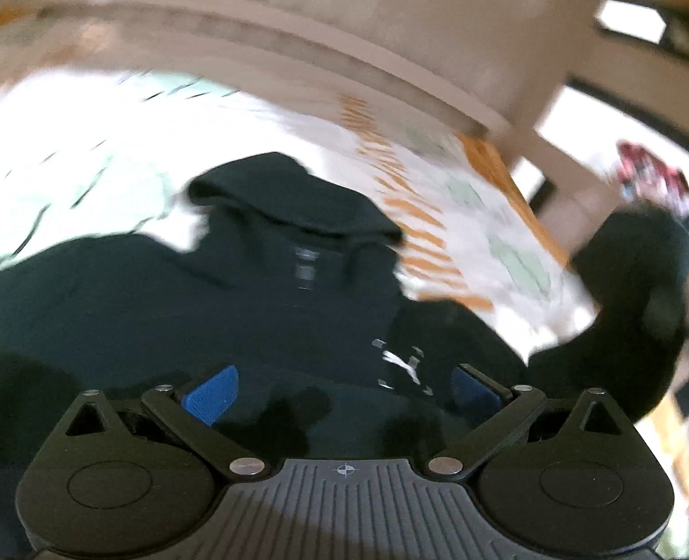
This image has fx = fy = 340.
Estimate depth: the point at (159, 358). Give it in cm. Roughly 16.5 cm.
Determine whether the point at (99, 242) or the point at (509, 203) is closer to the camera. The point at (99, 242).
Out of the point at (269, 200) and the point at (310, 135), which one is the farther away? The point at (310, 135).
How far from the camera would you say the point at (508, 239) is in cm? Roughly 57.4 cm.
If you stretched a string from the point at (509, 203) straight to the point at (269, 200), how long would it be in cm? Roughly 67.0 cm.
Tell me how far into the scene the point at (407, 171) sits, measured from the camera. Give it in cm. Roughly 63.1 cm.
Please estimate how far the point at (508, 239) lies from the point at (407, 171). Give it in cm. Roughly 23.5 cm.
